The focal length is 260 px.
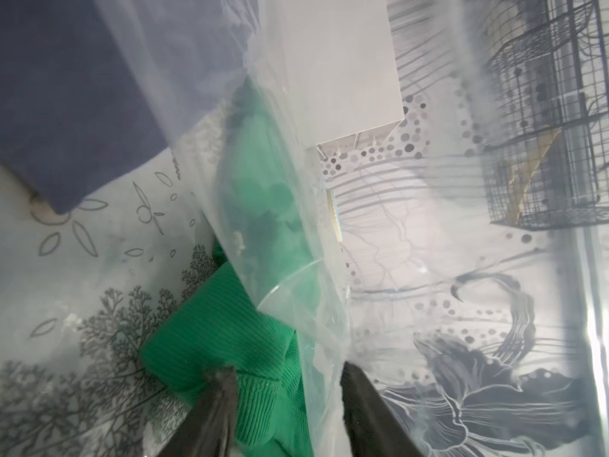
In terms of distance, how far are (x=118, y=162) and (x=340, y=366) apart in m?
0.137

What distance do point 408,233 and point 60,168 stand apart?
584 mm

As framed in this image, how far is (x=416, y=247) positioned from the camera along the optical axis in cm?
57.1

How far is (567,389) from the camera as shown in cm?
55.3

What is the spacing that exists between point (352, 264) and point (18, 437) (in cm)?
56.6

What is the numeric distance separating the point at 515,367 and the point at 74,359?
2.437ft

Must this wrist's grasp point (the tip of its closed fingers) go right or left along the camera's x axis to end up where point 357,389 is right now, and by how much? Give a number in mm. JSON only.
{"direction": "right", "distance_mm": 24}

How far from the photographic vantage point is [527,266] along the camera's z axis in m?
0.544

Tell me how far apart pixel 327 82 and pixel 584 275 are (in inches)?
23.43

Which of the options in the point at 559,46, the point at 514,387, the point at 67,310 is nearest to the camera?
the point at 67,310

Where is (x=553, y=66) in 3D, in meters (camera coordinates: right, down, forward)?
(0.425, -0.261, 0.479)

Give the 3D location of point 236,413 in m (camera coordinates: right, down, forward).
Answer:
(-0.025, 0.063, 0.091)

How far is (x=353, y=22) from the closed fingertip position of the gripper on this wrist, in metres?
0.387

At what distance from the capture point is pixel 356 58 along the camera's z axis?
1.093ft

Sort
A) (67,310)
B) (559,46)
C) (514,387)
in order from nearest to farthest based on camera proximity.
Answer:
(67,310) < (559,46) < (514,387)

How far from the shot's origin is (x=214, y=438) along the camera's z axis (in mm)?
67

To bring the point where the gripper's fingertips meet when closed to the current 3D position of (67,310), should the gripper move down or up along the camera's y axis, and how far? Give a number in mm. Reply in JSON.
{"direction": "up", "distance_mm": 32}

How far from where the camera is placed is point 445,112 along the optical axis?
525 millimetres

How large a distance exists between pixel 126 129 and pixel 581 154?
0.683 meters

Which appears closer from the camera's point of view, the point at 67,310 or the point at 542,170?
the point at 67,310

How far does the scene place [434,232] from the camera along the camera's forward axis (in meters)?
0.562

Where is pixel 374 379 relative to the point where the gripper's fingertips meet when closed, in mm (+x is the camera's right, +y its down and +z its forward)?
(163, 268, 498)

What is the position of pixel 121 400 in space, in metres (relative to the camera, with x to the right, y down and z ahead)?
(-0.052, 0.046, 0.068)

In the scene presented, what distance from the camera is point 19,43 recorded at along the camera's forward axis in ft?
0.180

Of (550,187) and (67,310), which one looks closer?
(67,310)

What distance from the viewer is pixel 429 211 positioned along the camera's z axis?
559mm

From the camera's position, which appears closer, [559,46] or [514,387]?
[559,46]
